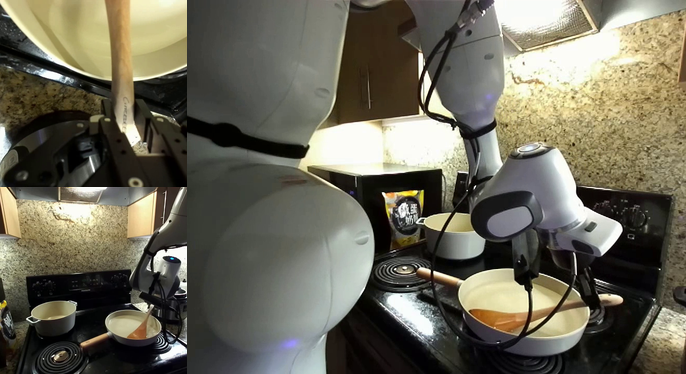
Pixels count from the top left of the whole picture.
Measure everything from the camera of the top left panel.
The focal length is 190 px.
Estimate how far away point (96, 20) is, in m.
0.19
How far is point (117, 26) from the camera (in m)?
0.15
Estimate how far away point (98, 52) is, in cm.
20.4
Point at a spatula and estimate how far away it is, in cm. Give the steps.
Position in the image: (121, 54)
Edges: (112, 73), (132, 72)
Apparent span = √((132 - 112)² + (73 - 72)²) = 20 px
Actual span ≈ 1.7 cm
Depth = focal length · actual span / apparent span = 190 · 1.7 / 20 = 16.1 cm
